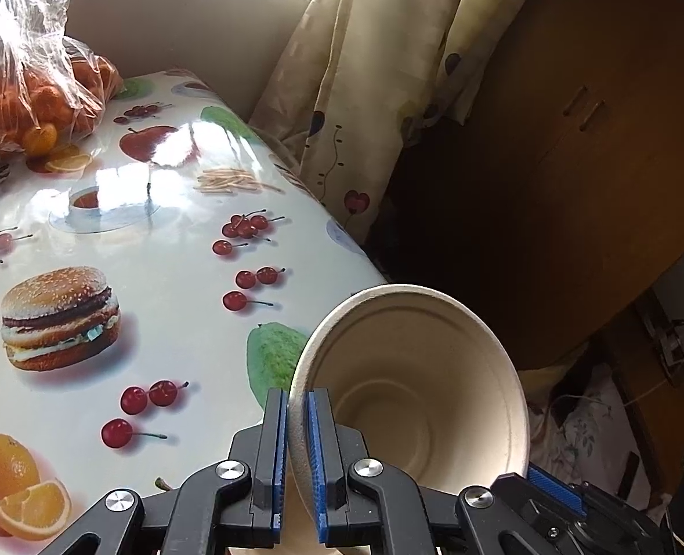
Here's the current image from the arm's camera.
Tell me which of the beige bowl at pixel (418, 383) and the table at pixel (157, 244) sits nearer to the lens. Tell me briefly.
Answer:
The beige bowl is closer.
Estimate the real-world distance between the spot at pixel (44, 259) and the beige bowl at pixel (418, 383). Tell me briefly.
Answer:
Just about 28.4 centimetres.
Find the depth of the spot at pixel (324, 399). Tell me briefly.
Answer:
About 11.4 centimetres from the camera.
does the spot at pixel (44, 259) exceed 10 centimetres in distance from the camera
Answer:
Yes.
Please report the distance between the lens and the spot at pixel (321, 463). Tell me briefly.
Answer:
Looks like 8.2 centimetres.
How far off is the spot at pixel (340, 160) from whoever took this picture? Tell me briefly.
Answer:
About 54.7 centimetres from the camera.
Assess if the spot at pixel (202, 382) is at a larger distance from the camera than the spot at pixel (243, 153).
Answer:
No.
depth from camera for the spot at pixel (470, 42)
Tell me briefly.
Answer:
67.8 centimetres, roughly.
